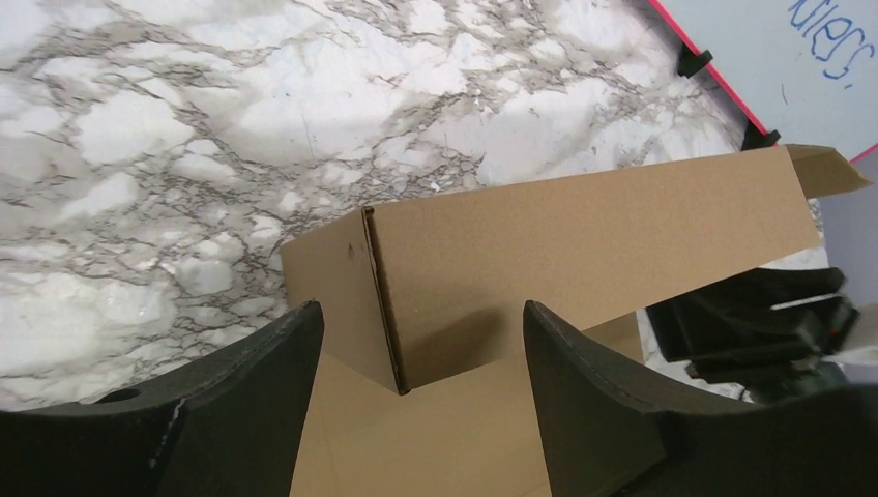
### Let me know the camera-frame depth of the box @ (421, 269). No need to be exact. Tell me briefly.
Measured from the camera, the box @ (421, 269) is 0.15 m away.

